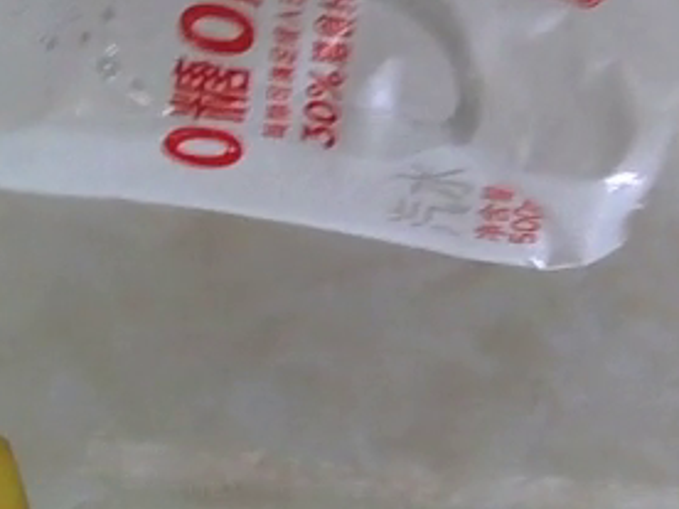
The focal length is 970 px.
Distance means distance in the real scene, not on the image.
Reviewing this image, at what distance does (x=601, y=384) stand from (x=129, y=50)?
0.128 meters

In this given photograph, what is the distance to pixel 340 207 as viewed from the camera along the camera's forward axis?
0.169 m

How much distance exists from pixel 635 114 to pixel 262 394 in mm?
106

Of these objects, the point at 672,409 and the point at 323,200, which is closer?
the point at 323,200

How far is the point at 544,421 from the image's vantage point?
0.221m

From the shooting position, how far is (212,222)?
205 millimetres

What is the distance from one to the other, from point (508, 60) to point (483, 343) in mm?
86

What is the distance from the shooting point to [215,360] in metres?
0.212

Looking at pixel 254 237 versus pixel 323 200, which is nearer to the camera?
pixel 323 200

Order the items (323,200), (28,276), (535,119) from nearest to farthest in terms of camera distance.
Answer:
(535,119)
(323,200)
(28,276)

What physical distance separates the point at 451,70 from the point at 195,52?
1.62 inches

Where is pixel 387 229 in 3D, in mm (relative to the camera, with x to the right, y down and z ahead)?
(9, -5, 174)

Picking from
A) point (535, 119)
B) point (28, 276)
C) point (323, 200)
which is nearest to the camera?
point (535, 119)

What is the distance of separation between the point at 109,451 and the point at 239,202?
7.2 centimetres

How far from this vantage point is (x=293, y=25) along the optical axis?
0.153 meters

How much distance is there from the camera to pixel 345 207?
16.9cm

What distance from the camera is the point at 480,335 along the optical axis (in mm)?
215

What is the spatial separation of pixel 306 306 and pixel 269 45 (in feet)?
0.233

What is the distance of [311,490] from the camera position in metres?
0.221

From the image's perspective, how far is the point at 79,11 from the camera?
16.0 cm

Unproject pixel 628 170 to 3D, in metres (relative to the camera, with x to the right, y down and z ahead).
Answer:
(0.045, -0.013, 0.146)

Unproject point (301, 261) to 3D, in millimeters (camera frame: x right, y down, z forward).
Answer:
(-7, 1, 208)

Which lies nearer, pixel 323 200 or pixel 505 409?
pixel 323 200
